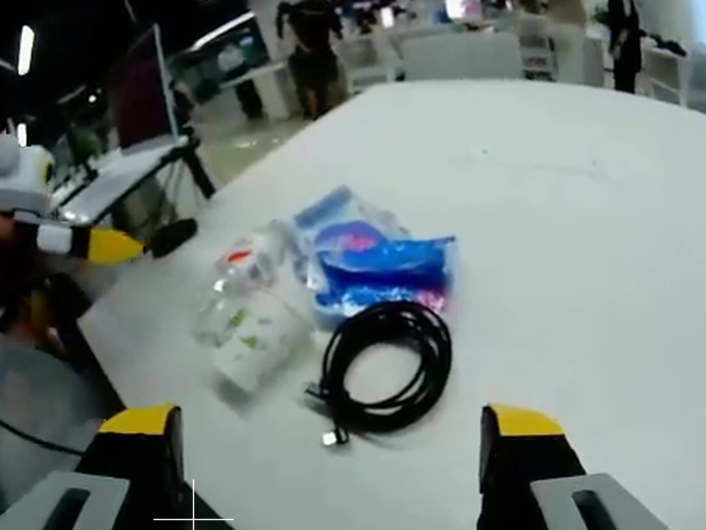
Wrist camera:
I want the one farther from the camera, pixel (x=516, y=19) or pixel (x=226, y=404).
Pixel (x=516, y=19) lies farther out.
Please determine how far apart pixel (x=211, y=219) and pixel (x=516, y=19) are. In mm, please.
Best guess: 3302mm.
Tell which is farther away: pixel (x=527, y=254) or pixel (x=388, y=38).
Pixel (x=388, y=38) is deeper.
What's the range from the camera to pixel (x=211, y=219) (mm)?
The depth is 568mm.
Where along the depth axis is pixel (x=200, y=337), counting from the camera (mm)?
Pixel (x=200, y=337) sits about 342mm away.
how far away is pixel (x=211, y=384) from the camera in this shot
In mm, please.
Looks like 288mm.
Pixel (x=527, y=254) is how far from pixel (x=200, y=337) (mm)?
Around 370mm.
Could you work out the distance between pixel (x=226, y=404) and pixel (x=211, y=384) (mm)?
Somewhere around 33mm.
